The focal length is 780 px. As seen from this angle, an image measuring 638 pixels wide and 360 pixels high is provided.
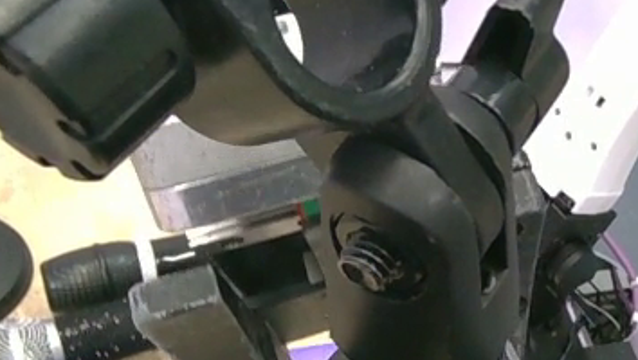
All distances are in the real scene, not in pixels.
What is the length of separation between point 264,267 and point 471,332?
142 mm

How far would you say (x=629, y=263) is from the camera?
24.63 inches

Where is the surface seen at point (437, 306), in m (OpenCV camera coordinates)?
(0.013, 0.014, 0.085)

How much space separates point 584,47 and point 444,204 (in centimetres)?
77.5

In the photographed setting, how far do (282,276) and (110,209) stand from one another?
17.58 inches

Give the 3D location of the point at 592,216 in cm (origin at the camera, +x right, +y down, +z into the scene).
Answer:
(17.1, 2.3, 46.5)

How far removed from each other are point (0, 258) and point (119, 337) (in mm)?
120

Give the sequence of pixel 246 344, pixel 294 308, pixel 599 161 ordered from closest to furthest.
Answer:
pixel 246 344, pixel 294 308, pixel 599 161

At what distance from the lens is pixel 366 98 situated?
0.076 metres

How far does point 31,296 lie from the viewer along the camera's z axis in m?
0.595

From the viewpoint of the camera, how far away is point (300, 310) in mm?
238

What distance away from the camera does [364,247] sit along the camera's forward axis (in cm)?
8.4

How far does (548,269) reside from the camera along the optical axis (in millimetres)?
485

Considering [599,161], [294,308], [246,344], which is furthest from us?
[599,161]

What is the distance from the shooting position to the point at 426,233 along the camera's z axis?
7.9cm

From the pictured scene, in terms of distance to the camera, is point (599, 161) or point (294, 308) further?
point (599, 161)

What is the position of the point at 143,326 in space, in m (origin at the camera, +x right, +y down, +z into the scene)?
(-0.040, 0.035, 0.195)

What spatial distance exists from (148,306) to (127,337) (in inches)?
14.15

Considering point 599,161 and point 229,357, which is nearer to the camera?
point 229,357

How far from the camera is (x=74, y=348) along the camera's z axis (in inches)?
20.62

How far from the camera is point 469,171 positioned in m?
0.085
